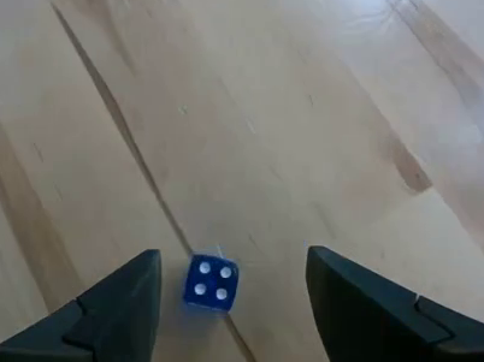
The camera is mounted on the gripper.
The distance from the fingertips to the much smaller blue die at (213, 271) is 0.8 centimeters.
